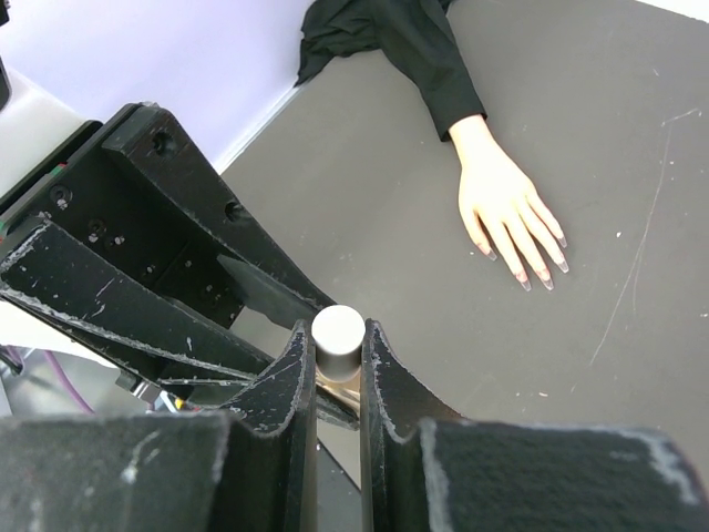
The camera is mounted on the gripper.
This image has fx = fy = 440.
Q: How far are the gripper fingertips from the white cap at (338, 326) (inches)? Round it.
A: It measures 1 inch.
